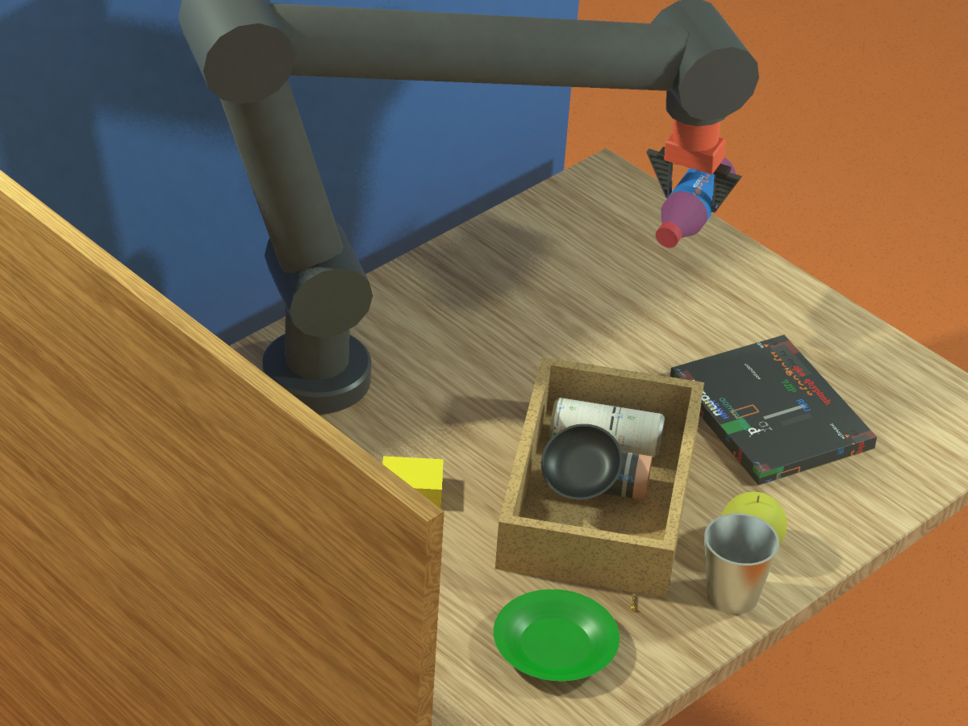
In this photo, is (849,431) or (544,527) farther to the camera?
(849,431)

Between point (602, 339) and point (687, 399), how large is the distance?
20.7cm

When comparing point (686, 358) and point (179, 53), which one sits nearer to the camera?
point (179, 53)

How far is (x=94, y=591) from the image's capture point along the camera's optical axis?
9.053 ft

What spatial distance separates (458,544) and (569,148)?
1.918m

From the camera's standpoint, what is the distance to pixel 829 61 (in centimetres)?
500.3

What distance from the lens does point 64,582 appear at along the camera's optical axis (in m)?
2.809

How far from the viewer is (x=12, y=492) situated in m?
2.810

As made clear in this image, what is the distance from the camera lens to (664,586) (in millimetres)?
2859

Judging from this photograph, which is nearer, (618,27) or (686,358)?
(618,27)

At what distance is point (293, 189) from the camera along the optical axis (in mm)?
2878

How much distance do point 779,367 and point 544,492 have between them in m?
0.378

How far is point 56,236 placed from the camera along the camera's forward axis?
97.31 inches

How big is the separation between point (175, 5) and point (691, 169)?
689 mm

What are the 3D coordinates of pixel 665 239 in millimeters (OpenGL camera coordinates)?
(225, 153, -3104)

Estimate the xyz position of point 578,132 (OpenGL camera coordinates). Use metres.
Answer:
(0.180, 0.437, -4.765)

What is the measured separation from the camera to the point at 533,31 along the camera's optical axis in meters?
2.880
